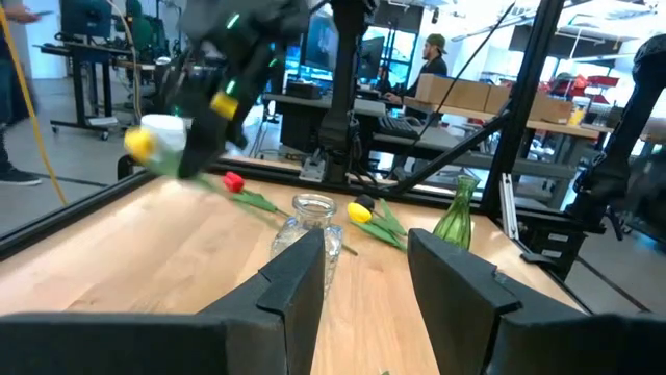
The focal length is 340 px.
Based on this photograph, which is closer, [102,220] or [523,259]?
[102,220]

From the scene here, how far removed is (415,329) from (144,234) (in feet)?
1.273

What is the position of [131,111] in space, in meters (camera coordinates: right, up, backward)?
(-2.806, 1.082, -4.598)

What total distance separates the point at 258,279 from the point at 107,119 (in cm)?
504.8

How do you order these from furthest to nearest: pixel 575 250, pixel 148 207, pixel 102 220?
pixel 575 250 > pixel 148 207 > pixel 102 220

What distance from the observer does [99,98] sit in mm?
4276

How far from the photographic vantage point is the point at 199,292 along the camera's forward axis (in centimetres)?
38.1

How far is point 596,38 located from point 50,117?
6.934 metres

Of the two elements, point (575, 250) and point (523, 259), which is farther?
point (575, 250)

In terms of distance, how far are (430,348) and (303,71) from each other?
1.238m

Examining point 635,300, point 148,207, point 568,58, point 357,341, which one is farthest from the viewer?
point 568,58

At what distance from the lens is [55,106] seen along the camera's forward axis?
4162mm

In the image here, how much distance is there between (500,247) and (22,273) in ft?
2.305

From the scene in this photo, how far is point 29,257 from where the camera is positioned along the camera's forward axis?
1.270 feet

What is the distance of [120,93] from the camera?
459.3 centimetres

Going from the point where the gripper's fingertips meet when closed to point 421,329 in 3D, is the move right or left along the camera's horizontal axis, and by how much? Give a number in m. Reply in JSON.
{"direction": "right", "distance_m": 0.088}

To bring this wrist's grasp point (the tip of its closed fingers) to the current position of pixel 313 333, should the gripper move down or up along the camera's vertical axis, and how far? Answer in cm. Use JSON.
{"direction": "down", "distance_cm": 1.8}

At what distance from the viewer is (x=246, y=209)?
616 millimetres

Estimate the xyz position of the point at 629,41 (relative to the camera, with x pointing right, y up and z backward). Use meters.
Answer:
(3.727, 1.899, -4.243)

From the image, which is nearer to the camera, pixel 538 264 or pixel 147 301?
pixel 147 301

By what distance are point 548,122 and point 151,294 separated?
273.3 cm

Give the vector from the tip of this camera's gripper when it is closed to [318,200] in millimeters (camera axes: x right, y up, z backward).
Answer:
(-28, 9, -250)

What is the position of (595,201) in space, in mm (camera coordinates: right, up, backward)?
(604, -25, -774)

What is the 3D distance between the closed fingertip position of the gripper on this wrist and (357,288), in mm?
347

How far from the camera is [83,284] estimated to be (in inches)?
14.21

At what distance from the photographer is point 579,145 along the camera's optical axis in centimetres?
250.6

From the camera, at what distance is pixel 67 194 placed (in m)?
2.482
